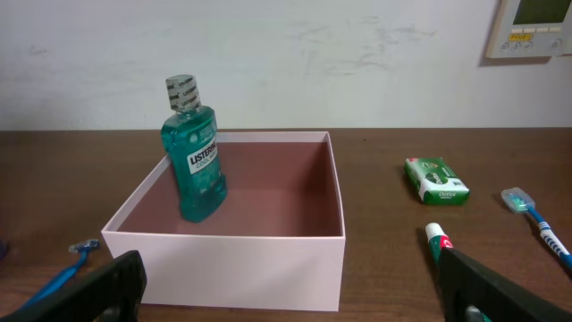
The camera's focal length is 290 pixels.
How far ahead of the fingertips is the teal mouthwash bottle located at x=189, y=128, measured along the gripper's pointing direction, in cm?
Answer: Approx. 22.6 cm.
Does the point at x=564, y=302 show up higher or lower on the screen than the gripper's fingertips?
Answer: Lower.
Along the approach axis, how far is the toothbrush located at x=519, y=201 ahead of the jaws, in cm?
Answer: Approx. 24.1 cm.
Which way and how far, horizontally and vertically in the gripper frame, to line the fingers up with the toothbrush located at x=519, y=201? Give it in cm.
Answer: Right: 29.9 cm; down: 12.9 cm.
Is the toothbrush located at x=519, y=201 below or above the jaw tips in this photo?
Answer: Above.
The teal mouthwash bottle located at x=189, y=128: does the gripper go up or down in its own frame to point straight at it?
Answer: Down.
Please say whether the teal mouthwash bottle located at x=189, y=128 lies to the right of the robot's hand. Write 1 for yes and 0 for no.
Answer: 0
